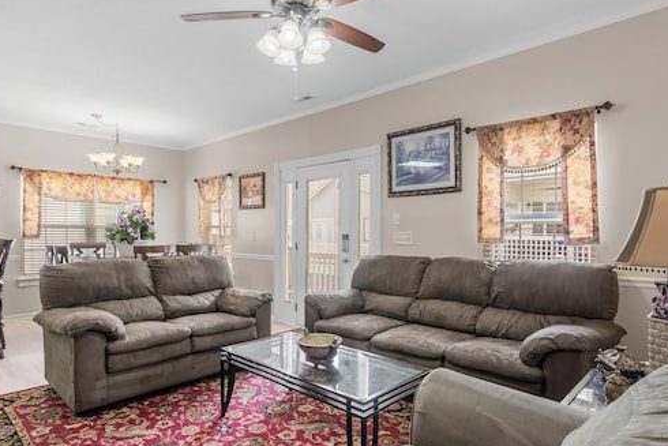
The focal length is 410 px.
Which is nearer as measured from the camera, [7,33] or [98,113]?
[7,33]

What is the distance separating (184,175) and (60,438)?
5.43m

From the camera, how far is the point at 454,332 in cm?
303

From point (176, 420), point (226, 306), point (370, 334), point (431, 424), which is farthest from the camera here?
point (226, 306)

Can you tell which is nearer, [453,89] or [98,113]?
[453,89]

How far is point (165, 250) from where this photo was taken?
194 inches

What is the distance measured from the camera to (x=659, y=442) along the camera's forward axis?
599mm

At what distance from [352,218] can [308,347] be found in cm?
243

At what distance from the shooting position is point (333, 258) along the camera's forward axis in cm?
482

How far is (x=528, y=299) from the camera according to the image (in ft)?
9.52

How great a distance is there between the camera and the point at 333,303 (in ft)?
11.4

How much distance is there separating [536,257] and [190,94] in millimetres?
3868

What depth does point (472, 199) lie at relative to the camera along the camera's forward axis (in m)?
3.68

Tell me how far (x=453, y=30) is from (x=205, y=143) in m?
4.70

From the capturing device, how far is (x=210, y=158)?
6674mm

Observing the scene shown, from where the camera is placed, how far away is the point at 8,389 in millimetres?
3051

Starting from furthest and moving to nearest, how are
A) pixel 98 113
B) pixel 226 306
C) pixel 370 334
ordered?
pixel 98 113, pixel 226 306, pixel 370 334

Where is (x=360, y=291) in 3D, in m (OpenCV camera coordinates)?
(0.25, 0.65, 3.83)

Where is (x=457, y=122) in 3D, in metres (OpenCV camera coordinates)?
(1.13, -0.92, 3.77)

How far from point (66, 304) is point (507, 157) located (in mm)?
3677

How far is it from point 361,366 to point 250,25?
8.38 ft

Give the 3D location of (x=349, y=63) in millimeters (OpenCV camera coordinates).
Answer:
(145, -1449, 3773)

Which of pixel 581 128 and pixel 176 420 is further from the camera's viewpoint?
pixel 581 128
